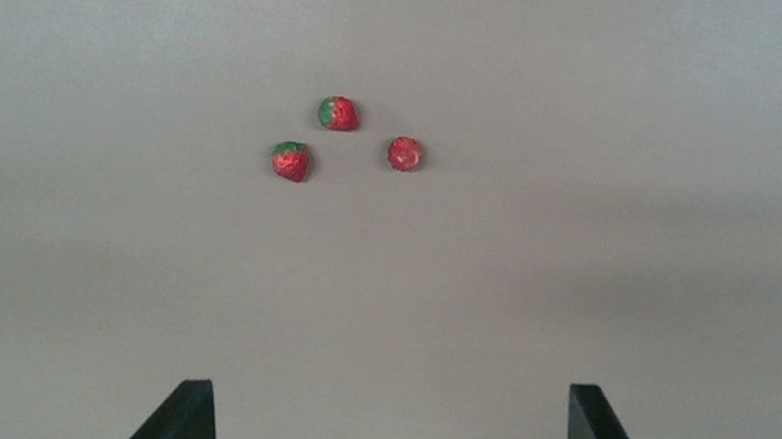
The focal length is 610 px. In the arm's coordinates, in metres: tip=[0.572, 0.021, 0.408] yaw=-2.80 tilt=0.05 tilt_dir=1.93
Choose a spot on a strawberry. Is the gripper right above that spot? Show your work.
Strawberry: pixel (337, 114)
Going straight down, the gripper lands at: (420, 171)
Error right in the picture ≈ -0.073 m
Error up in the picture ≈ 0.056 m
Picture right, in the arm's axes = (cos(yaw), sin(yaw)) = (cos(-2.80), sin(-2.80)) = (-0.942, -0.335)
Picture up, in the arm's axes = (-sin(yaw), cos(yaw)) = (0.335, -0.942)
Move = error right * picture right + error up * picture up = -0.073 * (-0.942, -0.335) + 0.056 * (0.335, -0.942) = (0.088, -0.028) m
Goal = tip + move = (0.572, 0.021) + (0.088, -0.028) = (0.660, -0.007) m
Length of the move = sqrt(0.088^2 + (-0.028)^2) = 0.092 m
Lined up (within 0.02 m)? 0.092 >= 0.02, so no
